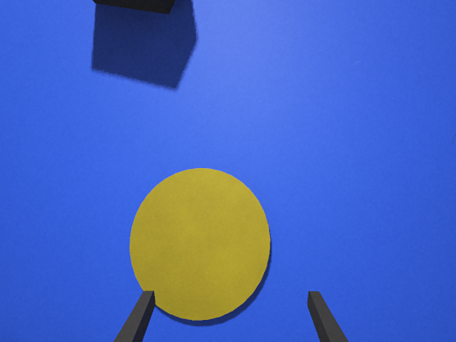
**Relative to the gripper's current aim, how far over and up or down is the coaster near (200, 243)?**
Move 21 millimeters left and 1 millimeter up.

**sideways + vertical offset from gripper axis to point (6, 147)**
You'd go 208 millimeters left and 52 millimeters up.

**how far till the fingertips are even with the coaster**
45 millimeters from the fingertips.

